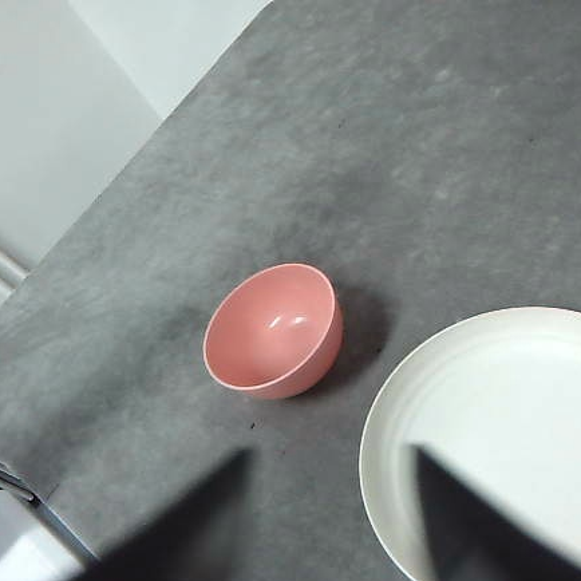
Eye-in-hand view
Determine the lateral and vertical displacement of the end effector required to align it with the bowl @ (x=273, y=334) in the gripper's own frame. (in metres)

To line the gripper up with the bowl @ (x=273, y=334) in its own frame, it should move 0.048 m to the left and 0.132 m down.

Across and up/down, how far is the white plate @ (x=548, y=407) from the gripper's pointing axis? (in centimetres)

Move the gripper 14.3 cm to the right and 12.5 cm down.

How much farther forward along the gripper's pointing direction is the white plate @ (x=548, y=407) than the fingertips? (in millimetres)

243 mm.

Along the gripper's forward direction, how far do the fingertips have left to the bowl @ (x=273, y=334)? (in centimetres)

Looks like 38.5 cm.

